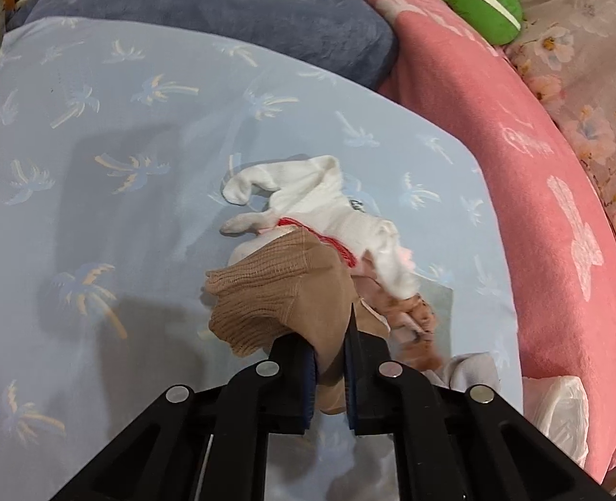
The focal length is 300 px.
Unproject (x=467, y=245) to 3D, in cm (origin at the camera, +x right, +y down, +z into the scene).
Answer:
(16.3, -0.4, 27.2)

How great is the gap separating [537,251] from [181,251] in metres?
0.437

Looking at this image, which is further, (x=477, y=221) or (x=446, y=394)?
(x=477, y=221)

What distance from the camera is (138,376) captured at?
13.1 centimetres

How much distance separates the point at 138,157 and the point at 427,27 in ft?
1.860

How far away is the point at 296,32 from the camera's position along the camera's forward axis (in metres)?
0.395

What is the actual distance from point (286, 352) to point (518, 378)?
298 millimetres

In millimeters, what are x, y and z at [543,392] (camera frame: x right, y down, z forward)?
(292, 187, 253)

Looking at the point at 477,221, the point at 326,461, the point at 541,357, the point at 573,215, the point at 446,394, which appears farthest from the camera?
the point at 573,215

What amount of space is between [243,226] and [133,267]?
75mm

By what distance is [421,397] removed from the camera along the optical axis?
6.3 cm

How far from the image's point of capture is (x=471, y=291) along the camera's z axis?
25.0cm

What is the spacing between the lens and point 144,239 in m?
0.158

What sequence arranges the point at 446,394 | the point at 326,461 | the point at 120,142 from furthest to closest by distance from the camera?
the point at 120,142 > the point at 326,461 > the point at 446,394

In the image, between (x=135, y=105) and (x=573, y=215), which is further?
(x=573, y=215)

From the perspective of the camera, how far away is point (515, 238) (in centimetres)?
36.0

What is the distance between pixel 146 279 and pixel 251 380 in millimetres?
111

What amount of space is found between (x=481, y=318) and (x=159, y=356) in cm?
26.8

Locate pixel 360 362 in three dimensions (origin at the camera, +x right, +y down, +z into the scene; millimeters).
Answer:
(15, 33, 82)

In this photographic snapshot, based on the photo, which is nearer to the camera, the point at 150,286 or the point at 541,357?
the point at 150,286

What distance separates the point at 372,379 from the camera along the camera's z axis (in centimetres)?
7.6

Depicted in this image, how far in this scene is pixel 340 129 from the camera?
255 millimetres

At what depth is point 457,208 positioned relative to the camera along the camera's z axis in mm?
287
